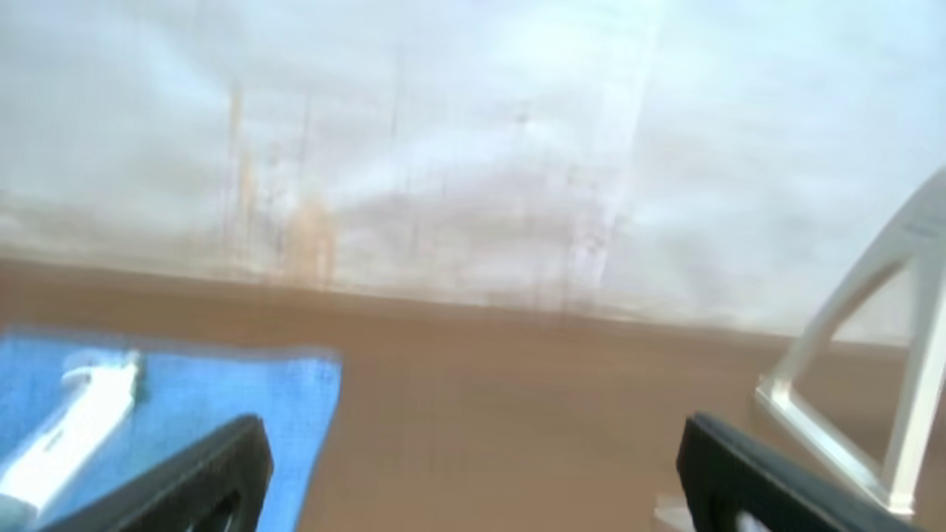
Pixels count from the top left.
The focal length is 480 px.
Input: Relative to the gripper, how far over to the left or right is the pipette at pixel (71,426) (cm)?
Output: left by 28.0 centimetres
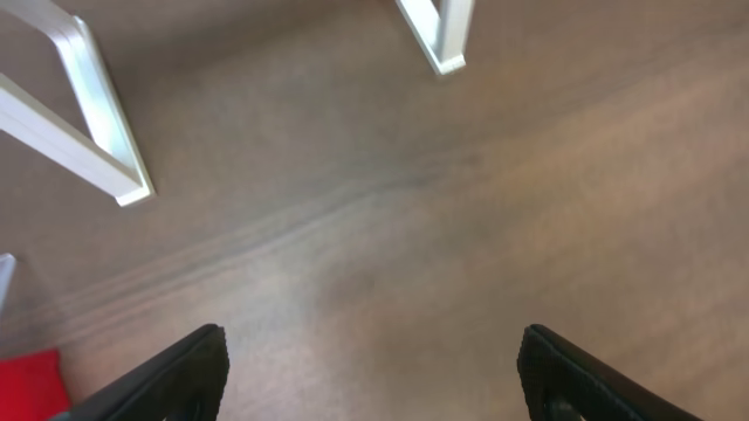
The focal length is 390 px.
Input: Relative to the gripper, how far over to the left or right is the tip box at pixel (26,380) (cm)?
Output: left by 23.2 centimetres
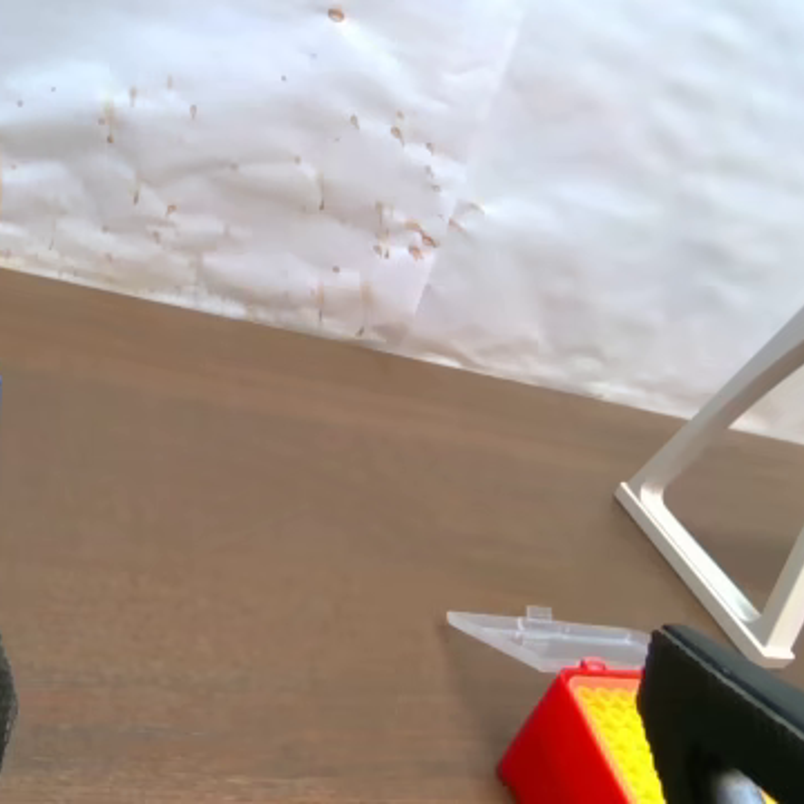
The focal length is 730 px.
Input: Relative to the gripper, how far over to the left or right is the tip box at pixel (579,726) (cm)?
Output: right by 9.8 centimetres
